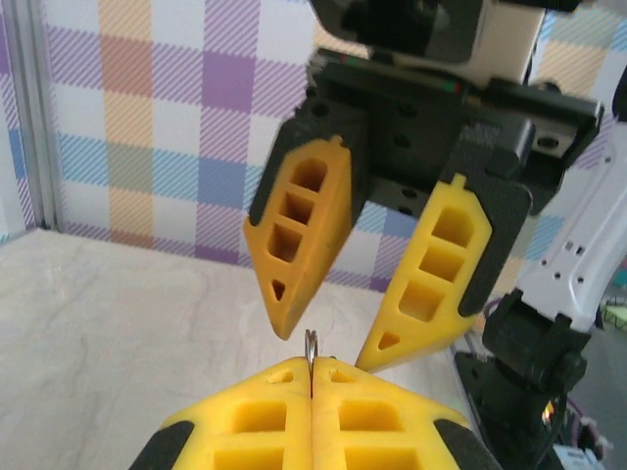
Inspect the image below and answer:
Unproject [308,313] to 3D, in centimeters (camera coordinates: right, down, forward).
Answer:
(0.0, 11.5, 57.3)

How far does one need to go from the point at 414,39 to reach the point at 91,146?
751mm

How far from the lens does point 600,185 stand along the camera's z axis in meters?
0.354

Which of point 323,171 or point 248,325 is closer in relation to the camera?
point 323,171

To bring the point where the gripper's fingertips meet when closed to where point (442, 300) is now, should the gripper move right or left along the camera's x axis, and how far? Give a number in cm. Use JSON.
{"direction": "right", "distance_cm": 3.7}

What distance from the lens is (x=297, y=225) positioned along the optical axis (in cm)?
12.2

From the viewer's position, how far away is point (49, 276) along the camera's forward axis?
1.836ft

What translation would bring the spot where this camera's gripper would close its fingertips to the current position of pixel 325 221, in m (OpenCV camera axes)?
(0.005, -0.040, 0.029)

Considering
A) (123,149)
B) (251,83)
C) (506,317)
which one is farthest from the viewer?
(123,149)

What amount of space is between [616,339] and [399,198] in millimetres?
689

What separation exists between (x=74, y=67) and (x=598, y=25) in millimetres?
830

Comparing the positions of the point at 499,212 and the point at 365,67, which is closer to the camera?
the point at 499,212

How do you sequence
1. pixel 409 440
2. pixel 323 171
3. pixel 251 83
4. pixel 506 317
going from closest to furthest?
pixel 409 440 < pixel 323 171 < pixel 506 317 < pixel 251 83

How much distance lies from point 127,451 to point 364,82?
367 mm

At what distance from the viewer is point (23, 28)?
24.08 inches

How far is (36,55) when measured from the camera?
0.634m

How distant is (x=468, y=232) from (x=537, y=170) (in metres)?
0.045

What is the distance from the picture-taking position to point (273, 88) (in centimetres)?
63.8

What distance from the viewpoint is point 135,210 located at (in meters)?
0.745

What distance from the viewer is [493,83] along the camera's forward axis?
12.2 centimetres

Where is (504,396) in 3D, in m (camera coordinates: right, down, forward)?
(0.208, 0.170, 0.404)

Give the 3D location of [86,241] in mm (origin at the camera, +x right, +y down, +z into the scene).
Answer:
(-390, 9, 673)

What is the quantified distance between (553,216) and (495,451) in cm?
44.5

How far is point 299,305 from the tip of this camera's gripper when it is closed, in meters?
0.035

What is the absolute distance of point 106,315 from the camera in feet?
1.640

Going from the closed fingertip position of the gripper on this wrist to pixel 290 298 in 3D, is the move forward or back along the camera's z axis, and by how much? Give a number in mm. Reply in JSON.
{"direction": "forward", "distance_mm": 26}

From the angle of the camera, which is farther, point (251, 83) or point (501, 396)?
point (251, 83)
